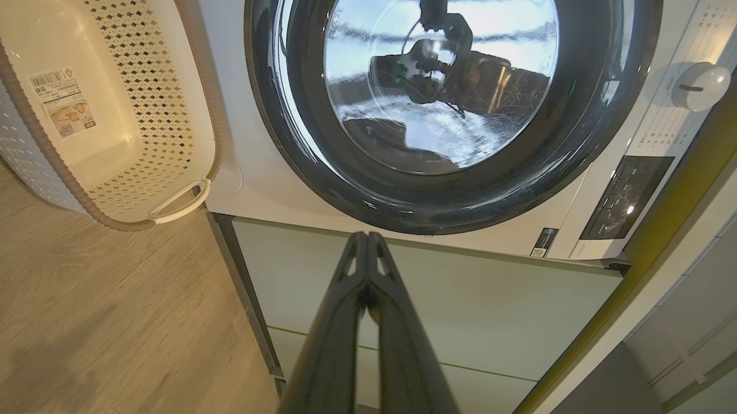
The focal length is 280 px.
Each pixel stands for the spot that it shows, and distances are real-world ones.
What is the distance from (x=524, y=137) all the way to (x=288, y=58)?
1.136 feet

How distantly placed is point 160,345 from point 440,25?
754mm

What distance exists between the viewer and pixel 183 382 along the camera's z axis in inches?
24.56

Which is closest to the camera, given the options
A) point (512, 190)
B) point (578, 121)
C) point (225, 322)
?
point (578, 121)

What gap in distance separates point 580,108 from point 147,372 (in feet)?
2.76

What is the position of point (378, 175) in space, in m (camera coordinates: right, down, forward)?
(0.017, -0.039, 0.436)

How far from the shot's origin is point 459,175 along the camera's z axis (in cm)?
43.3

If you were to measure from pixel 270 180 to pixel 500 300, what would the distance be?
504mm

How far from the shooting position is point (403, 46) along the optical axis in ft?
1.22

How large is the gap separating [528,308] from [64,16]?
868 millimetres

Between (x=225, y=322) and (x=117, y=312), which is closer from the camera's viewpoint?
(x=117, y=312)

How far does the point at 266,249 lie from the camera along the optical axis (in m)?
0.63

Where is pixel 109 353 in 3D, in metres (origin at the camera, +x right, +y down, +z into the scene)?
(-0.431, 0.256, 0.445)

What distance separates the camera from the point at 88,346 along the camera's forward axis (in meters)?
0.41

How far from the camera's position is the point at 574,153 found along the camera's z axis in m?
0.35

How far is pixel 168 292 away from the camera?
559 mm

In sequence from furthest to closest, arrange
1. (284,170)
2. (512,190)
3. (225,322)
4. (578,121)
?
(225,322) → (284,170) → (512,190) → (578,121)

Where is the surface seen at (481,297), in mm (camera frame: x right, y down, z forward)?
(229, 196, 562)

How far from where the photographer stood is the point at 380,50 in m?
0.38

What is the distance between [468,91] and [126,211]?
47.6 centimetres

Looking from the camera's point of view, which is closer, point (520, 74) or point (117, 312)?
point (520, 74)

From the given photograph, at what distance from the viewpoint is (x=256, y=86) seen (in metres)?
0.39
